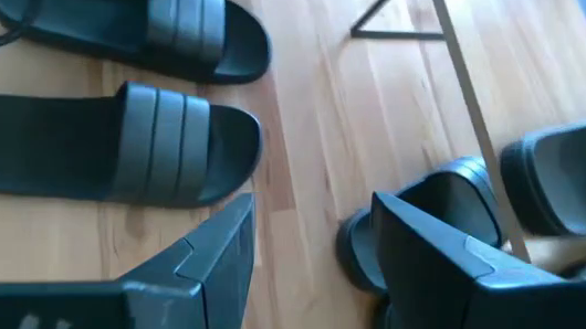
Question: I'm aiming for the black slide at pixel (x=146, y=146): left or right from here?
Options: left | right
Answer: left

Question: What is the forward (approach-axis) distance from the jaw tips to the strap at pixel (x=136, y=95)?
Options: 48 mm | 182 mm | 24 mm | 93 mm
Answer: 182 mm

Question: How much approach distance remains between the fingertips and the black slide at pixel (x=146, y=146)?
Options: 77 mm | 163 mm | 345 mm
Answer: 163 mm

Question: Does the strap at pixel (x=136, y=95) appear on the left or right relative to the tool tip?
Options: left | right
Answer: left

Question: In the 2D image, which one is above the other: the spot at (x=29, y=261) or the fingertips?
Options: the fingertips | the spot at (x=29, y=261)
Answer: the fingertips

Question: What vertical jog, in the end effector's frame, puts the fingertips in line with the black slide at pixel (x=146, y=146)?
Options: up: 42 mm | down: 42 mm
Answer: down: 42 mm

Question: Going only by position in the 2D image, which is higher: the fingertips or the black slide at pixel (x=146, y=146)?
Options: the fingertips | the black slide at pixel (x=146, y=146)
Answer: the black slide at pixel (x=146, y=146)

